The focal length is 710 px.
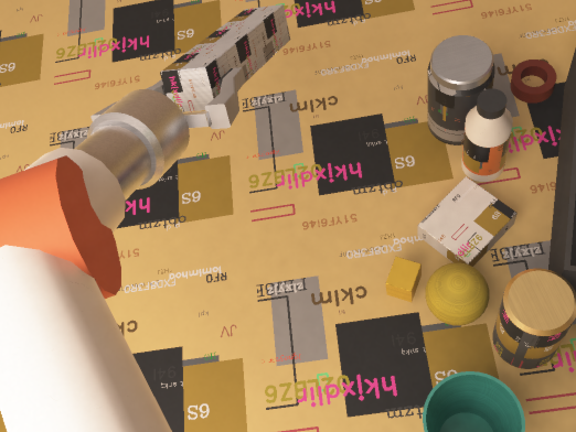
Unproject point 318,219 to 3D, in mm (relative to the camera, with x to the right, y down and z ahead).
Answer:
(37, 5, 860)

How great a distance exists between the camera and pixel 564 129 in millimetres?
818

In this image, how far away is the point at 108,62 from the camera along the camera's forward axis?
1033 millimetres

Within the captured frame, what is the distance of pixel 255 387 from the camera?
779mm

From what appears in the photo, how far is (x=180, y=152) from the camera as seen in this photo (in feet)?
1.770

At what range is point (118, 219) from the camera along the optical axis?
459 mm

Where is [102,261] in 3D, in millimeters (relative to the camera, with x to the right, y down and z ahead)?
(-106, 26, 407)

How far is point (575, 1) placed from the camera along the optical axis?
942mm

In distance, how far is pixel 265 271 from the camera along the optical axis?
840 millimetres

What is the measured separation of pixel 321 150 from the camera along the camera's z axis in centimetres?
90.4

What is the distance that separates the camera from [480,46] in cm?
78.2

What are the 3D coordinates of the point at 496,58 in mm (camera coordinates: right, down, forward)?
(269, -203, 922)
